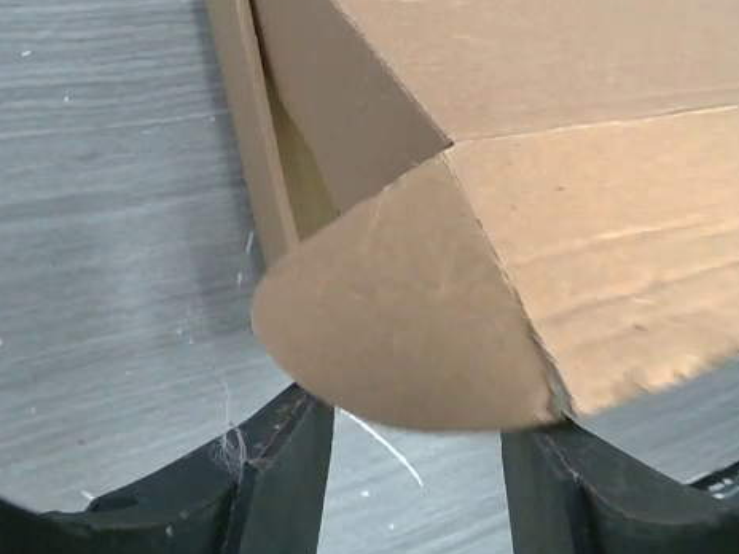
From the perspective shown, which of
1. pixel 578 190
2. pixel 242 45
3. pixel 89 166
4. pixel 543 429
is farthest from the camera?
pixel 89 166

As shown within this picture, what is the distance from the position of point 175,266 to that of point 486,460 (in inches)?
7.40

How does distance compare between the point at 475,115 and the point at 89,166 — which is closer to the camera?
the point at 475,115

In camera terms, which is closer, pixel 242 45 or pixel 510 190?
pixel 510 190

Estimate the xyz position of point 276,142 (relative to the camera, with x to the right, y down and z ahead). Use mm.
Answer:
(-35, -51, 242)

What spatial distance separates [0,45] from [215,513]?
263 mm

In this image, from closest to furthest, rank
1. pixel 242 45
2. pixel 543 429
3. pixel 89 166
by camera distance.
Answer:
1. pixel 543 429
2. pixel 242 45
3. pixel 89 166

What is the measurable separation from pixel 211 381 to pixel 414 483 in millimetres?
116

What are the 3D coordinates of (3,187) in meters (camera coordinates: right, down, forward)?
(-0.146, -0.036, 0.263)

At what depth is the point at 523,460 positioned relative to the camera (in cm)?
11.1

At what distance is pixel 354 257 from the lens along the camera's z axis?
12.8cm

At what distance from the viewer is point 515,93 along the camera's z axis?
0.467 feet

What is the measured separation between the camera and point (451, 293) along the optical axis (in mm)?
113

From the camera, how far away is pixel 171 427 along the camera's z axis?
27.9 centimetres

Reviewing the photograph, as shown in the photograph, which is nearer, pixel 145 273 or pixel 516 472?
pixel 516 472

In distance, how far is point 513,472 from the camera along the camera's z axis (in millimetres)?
121

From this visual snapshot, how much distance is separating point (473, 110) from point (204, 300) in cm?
18.5

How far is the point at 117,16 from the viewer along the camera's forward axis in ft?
0.921

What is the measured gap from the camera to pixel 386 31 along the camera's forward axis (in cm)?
16.0

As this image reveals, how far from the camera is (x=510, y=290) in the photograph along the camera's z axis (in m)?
0.106

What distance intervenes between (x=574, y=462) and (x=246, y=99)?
0.209 meters

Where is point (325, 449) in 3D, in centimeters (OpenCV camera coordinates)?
(-1.0, 3.9, 14.1)

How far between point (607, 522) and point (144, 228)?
0.255 metres
